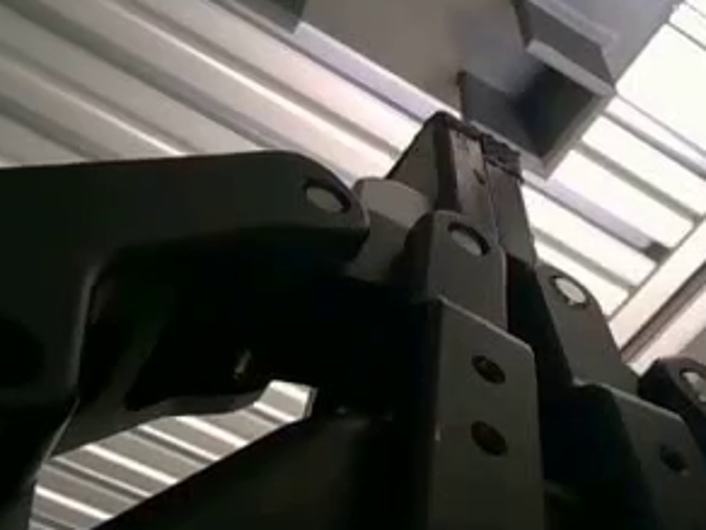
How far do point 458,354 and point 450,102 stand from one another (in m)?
0.253

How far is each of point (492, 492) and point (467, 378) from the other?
0.014 metres

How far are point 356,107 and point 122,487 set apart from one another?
22.7 centimetres

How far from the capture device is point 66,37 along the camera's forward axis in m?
0.334

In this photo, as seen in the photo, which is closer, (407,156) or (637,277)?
(407,156)

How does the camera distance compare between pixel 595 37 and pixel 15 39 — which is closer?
pixel 595 37

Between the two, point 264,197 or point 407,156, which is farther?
point 407,156

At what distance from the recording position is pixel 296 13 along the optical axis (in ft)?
0.927

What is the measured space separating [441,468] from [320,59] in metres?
0.274

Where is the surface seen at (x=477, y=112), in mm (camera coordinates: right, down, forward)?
(41, -50, 308)

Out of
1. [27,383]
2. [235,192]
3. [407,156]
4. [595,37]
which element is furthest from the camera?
[595,37]

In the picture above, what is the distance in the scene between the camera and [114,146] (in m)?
0.358

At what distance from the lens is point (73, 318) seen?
0.253 ft

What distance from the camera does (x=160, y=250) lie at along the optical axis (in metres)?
0.089

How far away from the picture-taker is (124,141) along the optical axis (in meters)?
0.357

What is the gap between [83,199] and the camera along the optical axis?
90 mm

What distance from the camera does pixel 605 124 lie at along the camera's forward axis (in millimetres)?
342

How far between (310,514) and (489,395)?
2.0 centimetres

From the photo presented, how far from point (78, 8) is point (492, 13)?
0.140 metres

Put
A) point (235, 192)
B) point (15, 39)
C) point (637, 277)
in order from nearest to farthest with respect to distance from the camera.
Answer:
point (235, 192)
point (15, 39)
point (637, 277)

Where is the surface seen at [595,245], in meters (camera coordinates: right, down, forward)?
(0.096, -0.008, 0.373)

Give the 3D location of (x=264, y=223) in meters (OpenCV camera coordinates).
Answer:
(-0.009, -0.004, 0.095)

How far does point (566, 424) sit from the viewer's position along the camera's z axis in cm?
9.9
